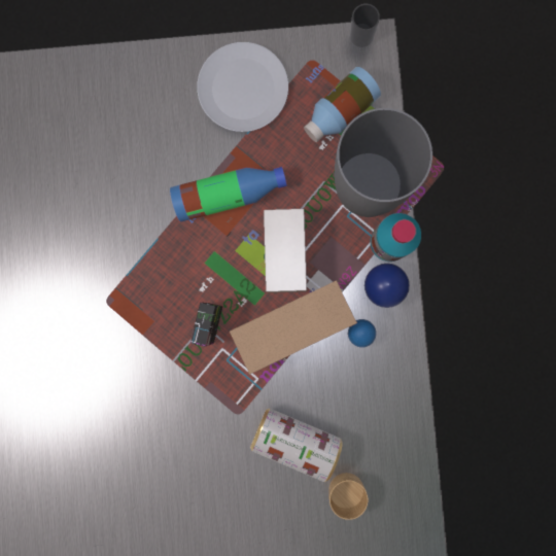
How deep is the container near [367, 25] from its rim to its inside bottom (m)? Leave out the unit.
0.053

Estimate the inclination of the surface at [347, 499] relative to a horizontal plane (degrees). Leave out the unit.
0

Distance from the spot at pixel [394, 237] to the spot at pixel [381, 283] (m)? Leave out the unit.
0.085

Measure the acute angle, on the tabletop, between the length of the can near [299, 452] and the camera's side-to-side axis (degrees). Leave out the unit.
23

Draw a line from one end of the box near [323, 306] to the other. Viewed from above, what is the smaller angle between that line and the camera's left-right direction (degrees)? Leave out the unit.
25

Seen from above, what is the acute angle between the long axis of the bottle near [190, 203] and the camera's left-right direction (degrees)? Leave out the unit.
14

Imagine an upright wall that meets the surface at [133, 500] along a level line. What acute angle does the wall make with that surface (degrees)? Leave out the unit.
90

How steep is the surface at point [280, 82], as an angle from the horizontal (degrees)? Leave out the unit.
24

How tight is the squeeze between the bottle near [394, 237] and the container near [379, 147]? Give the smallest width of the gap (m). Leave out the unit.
0.007

